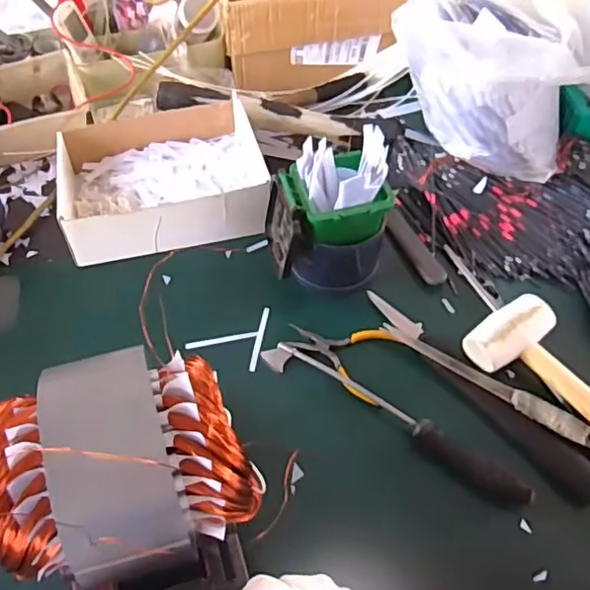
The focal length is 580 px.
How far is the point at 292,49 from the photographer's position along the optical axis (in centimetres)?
82.6

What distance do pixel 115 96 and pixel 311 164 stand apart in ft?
1.183

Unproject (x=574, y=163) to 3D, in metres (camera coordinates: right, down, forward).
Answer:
(0.327, -0.157, 0.741)

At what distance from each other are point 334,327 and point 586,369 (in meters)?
0.244

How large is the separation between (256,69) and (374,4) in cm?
17.9

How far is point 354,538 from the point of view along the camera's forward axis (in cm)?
50.0

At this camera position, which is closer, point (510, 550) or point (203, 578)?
point (203, 578)

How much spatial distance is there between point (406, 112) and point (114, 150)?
0.403 metres

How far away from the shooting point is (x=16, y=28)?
3.102ft

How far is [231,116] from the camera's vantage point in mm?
746

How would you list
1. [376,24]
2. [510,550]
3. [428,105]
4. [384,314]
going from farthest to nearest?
[376,24]
[428,105]
[384,314]
[510,550]

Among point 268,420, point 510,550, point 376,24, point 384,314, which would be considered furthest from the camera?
point 376,24

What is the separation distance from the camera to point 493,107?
66.1 centimetres

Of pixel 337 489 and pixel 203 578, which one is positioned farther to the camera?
pixel 337 489

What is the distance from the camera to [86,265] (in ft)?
2.141

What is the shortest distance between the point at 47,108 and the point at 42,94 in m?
0.027

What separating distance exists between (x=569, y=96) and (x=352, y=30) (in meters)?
0.292

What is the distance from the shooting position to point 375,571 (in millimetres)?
486

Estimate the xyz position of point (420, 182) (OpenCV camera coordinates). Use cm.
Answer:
(14.7, -13.7, 72.5)

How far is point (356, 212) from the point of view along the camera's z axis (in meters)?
0.568

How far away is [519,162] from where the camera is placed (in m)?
0.709

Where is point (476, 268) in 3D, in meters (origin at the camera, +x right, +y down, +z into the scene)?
(0.195, -0.030, 0.670)

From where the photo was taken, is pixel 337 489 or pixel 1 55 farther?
pixel 1 55
